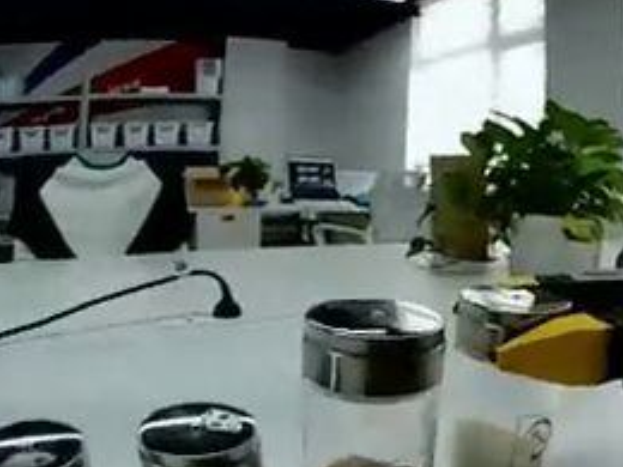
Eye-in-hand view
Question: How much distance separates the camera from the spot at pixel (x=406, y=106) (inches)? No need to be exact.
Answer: 174 in or so.

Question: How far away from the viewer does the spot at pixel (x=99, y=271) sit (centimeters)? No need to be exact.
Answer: The camera is 93 cm from the spot at pixel (x=99, y=271).

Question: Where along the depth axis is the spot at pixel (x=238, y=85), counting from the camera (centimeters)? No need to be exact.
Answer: Looks like 517 cm.

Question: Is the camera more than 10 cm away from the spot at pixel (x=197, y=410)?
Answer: Yes.

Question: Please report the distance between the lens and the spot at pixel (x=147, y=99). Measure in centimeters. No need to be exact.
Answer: I'd estimate 478 cm.

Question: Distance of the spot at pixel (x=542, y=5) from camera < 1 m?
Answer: No.

